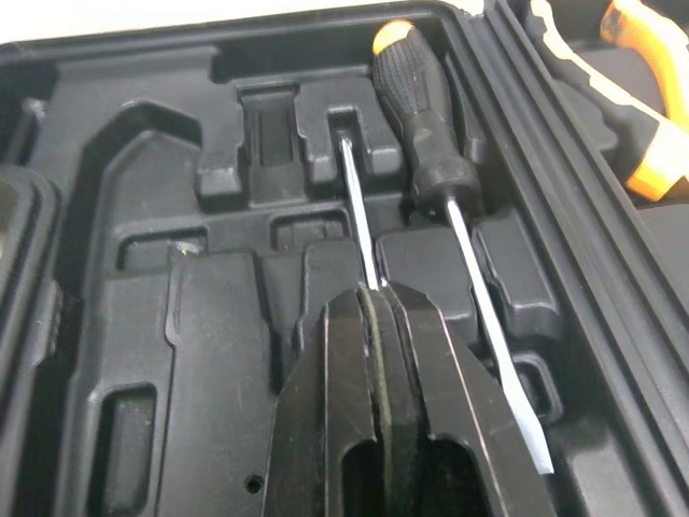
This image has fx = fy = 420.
From the viewpoint of this shot, is the screwdriver at <355, 205> under 6 cm away?
=> no
From the viewpoint of this shot, is the surface at <348, 139> under 30 cm away?
=> yes
From the viewpoint of this shot, is the surface at <68, 434> under 4 cm away?
=> no
From the viewpoint of this shot, is the surface at <351, 70> under 10 cm away?
=> no
From the viewpoint of this shot, is the surface at <584, 473> under 20 cm away?
=> yes
